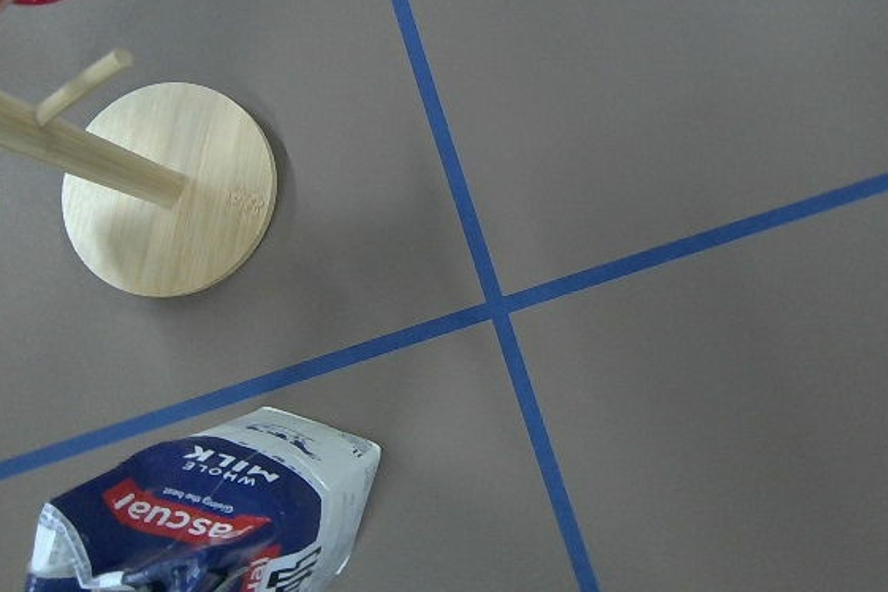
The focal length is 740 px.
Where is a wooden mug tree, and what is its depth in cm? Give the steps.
Pixel: (170, 181)
Opposite edges: (63, 215), (215, 90)
Span in the image = sqrt((215 - 63)**2 + (215 - 90)**2) = 197 px
True span ~ 11.5 cm
Depth = focal length * true span / span in the image = 740 * 11.5 / 197 = 43.2 cm
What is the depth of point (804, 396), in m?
0.404
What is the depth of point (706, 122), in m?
0.430
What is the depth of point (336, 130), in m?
0.442
